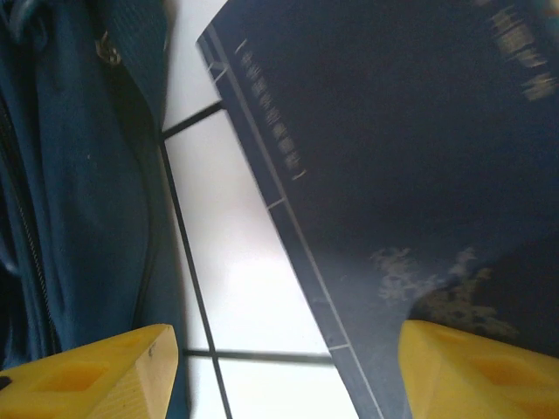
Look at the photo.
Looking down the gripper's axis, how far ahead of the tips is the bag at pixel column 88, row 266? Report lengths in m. 0.036m
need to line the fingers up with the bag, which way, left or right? Left
